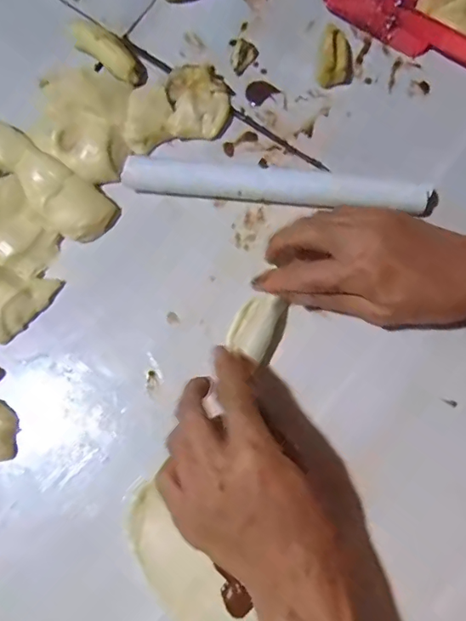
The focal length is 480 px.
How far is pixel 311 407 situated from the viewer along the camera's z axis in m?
0.454

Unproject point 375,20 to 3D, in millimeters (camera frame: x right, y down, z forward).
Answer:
(120, -245, 402)

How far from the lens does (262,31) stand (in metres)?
0.410

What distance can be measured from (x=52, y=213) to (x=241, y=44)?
0.211m

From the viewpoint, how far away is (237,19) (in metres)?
0.414

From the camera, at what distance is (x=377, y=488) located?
432 millimetres

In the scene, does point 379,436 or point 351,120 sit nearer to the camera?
point 351,120

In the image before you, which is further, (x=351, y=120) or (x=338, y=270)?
(x=351, y=120)

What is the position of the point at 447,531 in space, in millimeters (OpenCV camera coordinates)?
(183, 188, 405)

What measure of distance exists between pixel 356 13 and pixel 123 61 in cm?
20.2

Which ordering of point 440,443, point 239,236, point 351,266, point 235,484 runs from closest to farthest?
point 235,484
point 351,266
point 239,236
point 440,443

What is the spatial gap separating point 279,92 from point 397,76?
0.103 meters

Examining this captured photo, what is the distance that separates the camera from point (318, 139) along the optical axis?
39.1 centimetres

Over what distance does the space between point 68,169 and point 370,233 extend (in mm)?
238

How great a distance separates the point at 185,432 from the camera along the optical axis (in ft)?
0.934

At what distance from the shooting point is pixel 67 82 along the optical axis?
39.6cm

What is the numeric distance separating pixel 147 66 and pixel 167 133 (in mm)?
79

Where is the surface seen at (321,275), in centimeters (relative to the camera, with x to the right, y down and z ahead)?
(5.7, -2.3, 30.6)

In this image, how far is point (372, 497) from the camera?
0.432 meters

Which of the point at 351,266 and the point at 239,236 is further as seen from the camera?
the point at 239,236

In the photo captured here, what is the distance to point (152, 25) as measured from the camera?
410 millimetres

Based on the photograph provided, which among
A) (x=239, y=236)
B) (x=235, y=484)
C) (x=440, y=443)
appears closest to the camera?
(x=235, y=484)

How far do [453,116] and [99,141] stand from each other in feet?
0.939
